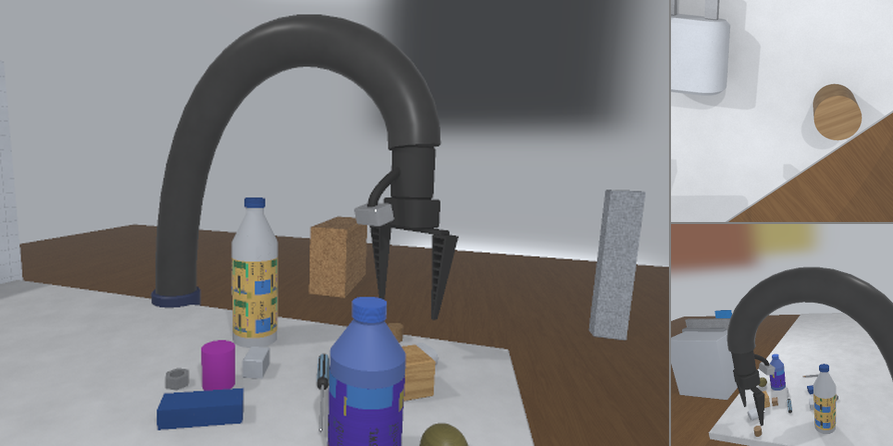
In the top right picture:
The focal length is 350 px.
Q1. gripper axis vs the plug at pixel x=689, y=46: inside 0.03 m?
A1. No.

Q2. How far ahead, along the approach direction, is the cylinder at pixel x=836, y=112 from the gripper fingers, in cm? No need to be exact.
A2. 3 cm.

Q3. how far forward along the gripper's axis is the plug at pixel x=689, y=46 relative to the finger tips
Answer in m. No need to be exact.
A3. 0.04 m.

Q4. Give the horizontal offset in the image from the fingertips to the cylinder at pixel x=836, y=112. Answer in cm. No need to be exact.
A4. 2 cm right.

